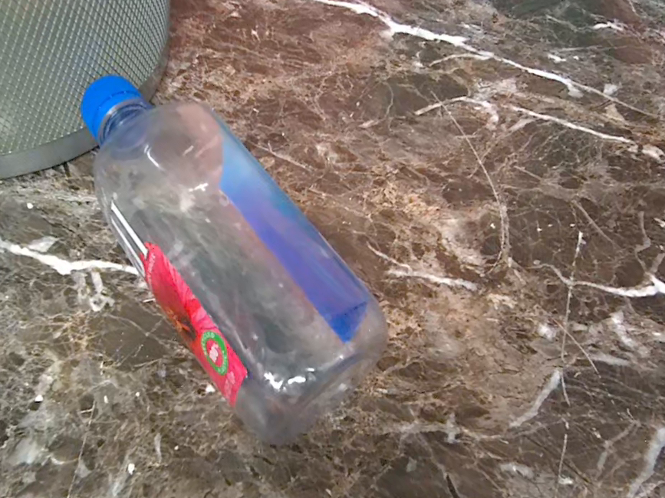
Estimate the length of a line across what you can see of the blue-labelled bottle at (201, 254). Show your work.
Real size ≈ 6.4 cm
Opposite edges: (153, 293), (281, 190)
Size in the image = √((281 - 153)² + (293 - 190)²) = 164 px
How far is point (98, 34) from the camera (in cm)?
24.7
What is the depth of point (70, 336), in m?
0.24
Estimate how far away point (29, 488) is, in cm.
20.5
